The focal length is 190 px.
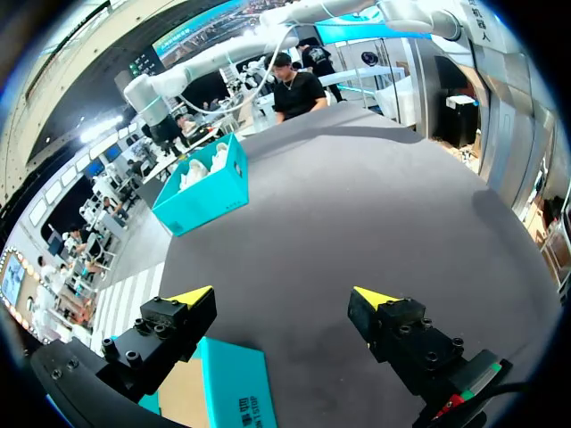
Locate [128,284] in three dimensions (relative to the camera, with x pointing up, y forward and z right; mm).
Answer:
(-938, 1879, -2186)

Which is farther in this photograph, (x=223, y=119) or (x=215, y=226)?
(x=223, y=119)

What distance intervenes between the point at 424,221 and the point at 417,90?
6.169ft

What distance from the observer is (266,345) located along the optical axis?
26.7 cm

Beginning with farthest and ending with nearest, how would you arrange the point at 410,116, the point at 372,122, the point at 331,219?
the point at 410,116 > the point at 372,122 > the point at 331,219

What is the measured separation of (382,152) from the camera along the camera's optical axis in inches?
19.51

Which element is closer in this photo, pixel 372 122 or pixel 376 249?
pixel 376 249

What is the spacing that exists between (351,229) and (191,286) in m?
0.41

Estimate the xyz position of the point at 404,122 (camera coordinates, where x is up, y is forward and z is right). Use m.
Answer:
(1.078, 1.594, 1.359)

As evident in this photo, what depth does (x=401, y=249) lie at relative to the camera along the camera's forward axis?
293 mm

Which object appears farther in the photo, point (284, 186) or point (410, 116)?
point (410, 116)

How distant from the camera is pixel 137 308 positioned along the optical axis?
4.977ft

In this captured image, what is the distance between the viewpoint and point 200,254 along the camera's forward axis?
1.597 ft

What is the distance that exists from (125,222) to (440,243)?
17.974 feet

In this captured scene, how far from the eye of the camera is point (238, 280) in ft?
1.26

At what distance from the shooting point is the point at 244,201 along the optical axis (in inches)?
21.83

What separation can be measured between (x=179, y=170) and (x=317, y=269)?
2.424 ft

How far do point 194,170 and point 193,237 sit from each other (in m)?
0.29

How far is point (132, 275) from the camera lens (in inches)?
77.77

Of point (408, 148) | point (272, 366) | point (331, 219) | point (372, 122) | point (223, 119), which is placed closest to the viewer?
point (272, 366)

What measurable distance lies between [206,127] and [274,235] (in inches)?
83.39

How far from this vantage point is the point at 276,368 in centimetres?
23.3

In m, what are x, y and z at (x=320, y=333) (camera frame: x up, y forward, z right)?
(-0.180, 0.254, 0.059)
